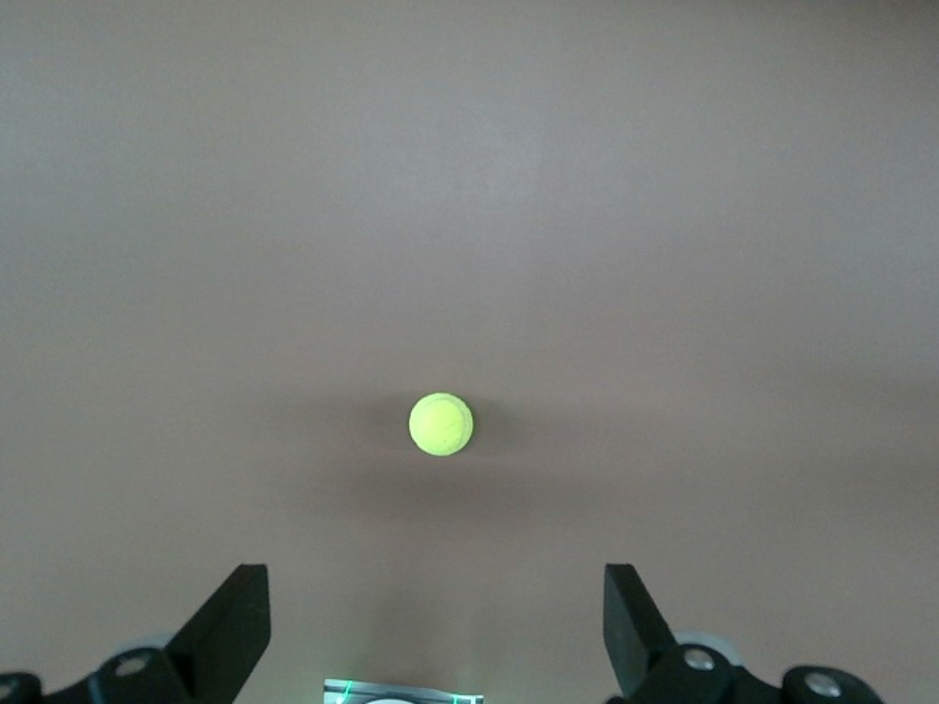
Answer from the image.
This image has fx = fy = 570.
1. I want to know the distance between the gripper fingertips and the small fuzzy yellow-green tennis ball at pixel (442, 418).
Options: 40.7 cm | 154.5 cm | 301.0 cm | 79.3 cm
40.7 cm
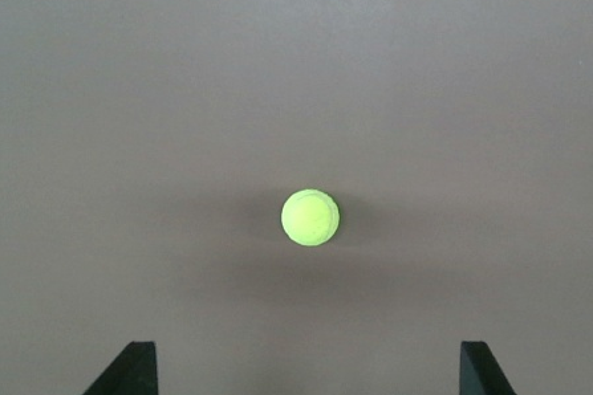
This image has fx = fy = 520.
2. I want to know the distance between the gripper fingertips and the small fuzzy yellow-green tennis ball at pixel (309, 212).
Options: 27.9 cm | 40.8 cm
40.8 cm
